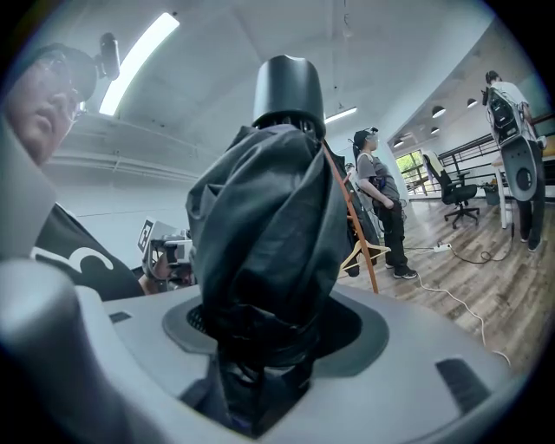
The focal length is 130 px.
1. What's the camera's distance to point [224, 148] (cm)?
Its depth is about 351.4 centimeters.
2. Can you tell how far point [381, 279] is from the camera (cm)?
About 123.8 centimeters from the camera.
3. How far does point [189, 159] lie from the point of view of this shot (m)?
2.918 meters or so.
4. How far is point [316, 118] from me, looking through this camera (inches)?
The depth is 3.0 inches.
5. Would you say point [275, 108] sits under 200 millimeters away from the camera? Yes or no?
yes
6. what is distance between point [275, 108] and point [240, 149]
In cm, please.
roughly 4.3 centimeters
